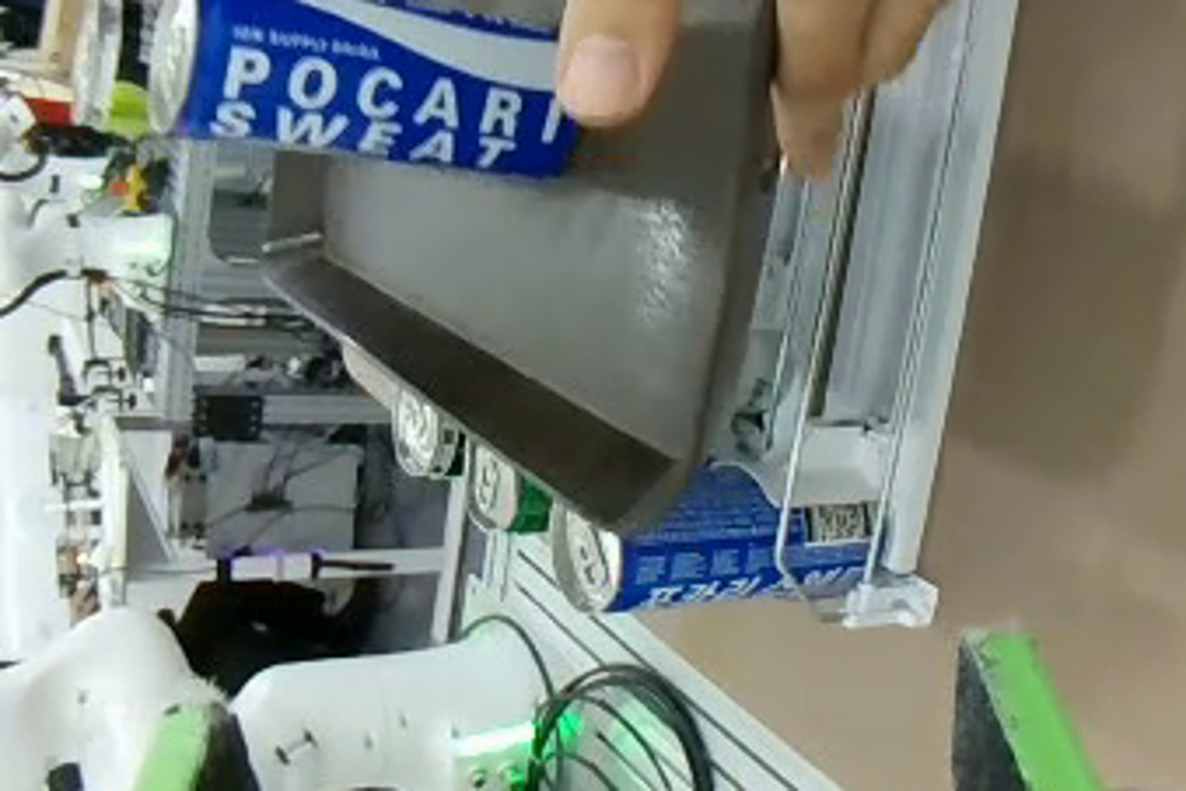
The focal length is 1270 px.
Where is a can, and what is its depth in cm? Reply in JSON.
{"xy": [711, 551], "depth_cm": 46.4}
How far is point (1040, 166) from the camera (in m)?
0.472
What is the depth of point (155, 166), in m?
2.564
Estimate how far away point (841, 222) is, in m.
0.541
